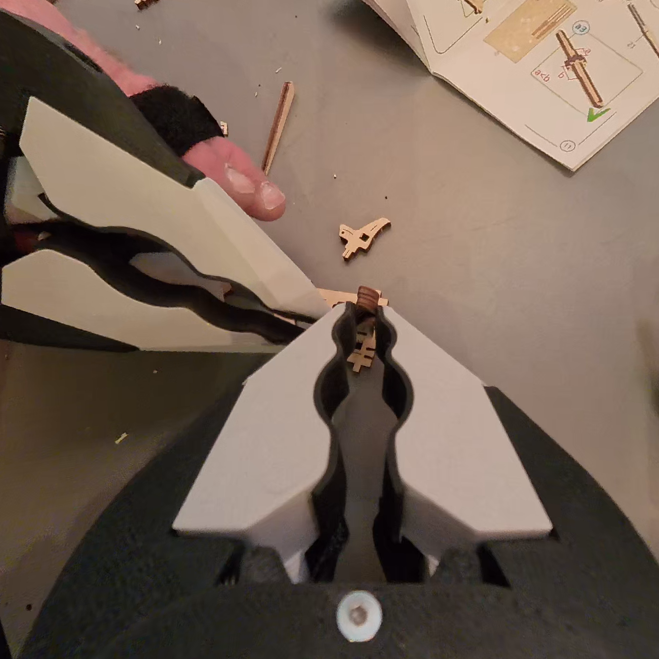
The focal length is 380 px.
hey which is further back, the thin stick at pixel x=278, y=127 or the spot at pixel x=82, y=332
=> thin stick at pixel x=278, y=127
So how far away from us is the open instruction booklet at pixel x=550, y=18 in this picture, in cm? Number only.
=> 18.5
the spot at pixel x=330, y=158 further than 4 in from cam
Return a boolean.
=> True
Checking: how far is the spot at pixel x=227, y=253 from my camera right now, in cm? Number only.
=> 12.5
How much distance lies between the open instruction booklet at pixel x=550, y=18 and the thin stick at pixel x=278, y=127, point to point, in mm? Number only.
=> 142
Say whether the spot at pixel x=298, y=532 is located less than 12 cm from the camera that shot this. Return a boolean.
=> True
